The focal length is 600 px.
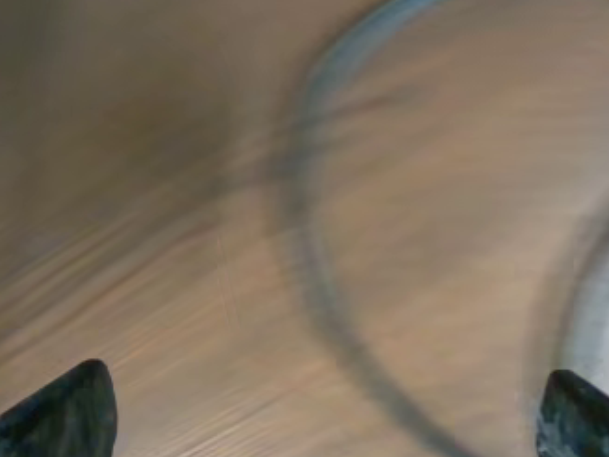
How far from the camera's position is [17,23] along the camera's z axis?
26.3 cm

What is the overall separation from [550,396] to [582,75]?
157mm

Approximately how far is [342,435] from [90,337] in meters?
0.116

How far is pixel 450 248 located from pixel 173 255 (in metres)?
0.114

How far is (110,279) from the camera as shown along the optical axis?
0.264 m

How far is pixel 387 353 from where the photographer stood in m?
0.240

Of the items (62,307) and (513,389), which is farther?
(62,307)

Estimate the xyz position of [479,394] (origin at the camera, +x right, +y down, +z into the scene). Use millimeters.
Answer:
(68, 63, 233)

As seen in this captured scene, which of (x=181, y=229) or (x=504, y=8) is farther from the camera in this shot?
(x=181, y=229)

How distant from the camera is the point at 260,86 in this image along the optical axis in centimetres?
24.0

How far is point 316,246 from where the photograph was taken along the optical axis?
0.242 metres

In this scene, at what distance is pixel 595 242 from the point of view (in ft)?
0.712

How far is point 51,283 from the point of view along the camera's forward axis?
0.890 ft

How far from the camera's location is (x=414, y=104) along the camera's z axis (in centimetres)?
22.7

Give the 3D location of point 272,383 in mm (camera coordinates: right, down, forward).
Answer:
(-13, 63, 252)

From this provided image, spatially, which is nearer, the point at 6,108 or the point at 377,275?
the point at 377,275

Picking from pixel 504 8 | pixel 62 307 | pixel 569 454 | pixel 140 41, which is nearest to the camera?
pixel 569 454

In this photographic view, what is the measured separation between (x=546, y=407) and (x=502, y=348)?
0.141m

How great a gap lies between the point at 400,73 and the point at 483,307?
0.095 metres

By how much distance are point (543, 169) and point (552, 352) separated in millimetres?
68

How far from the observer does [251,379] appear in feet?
0.834

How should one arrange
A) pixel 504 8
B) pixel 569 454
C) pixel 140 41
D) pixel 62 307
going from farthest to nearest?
pixel 62 307 > pixel 140 41 > pixel 504 8 > pixel 569 454

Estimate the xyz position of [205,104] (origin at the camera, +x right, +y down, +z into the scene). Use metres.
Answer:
(-0.040, -0.051, 0.246)
